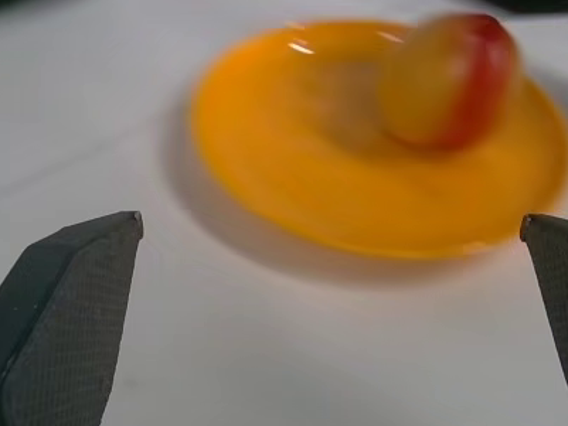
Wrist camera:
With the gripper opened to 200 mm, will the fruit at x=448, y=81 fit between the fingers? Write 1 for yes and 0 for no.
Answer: 1
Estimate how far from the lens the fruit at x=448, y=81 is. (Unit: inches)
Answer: The distance from the camera to the fruit at x=448, y=81 is 10.1 in.
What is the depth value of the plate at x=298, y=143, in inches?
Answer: The plate at x=298, y=143 is at a depth of 11.4 in.
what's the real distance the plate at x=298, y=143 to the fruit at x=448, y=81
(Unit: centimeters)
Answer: The straight-line distance between the plate at x=298, y=143 and the fruit at x=448, y=81 is 8.0 cm.
